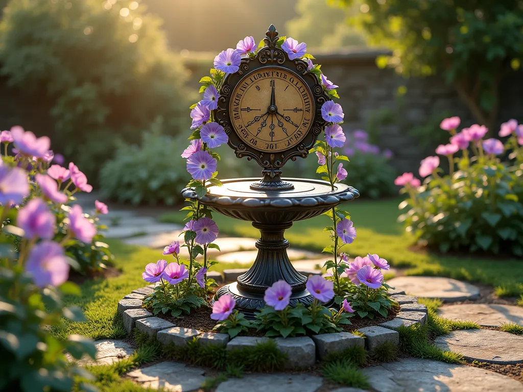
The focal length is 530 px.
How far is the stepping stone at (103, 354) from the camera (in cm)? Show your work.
Endpoints: (65, 354), (134, 350)
Actual span ≈ 34.2 cm
Span in pixels = √((134 − 65)² + (354 − 350)²) = 69 px
Distance = focal length × actual span / span in pixels = 530 × 34.2 / 69 = 262.7 cm
